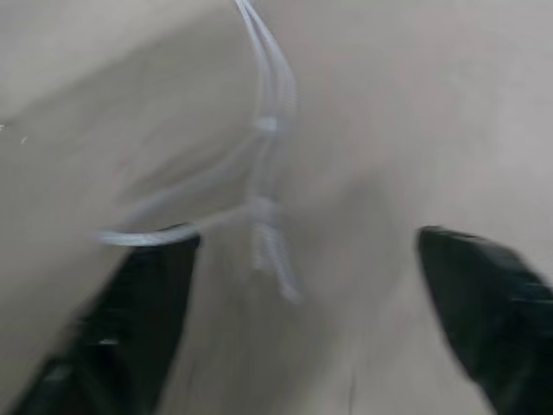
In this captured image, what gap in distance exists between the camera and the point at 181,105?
5.27 inches

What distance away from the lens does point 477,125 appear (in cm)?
13.6

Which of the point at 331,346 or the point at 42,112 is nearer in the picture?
the point at 331,346

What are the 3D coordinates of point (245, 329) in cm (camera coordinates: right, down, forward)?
(-0.7, 3.4, 9.5)

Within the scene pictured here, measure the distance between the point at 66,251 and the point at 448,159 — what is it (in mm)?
138

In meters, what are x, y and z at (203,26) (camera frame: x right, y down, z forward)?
(-0.031, -0.082, 0.152)

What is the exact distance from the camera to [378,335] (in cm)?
9.7

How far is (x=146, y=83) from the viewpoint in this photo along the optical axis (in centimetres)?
13.9

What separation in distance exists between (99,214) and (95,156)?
2.4cm

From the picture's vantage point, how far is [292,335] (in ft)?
0.315

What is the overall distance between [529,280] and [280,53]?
0.406 ft

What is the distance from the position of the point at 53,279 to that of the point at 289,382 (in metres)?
0.075

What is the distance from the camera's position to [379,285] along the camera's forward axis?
103 mm

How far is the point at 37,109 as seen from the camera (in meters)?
0.132

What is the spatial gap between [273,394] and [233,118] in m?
0.095

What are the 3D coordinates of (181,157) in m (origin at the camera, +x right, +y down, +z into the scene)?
(-0.033, -0.019, 0.126)

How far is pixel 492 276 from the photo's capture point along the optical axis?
0.068 m

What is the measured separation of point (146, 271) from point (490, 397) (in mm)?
75

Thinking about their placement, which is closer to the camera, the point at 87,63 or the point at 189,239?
the point at 189,239

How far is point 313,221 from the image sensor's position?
0.114m
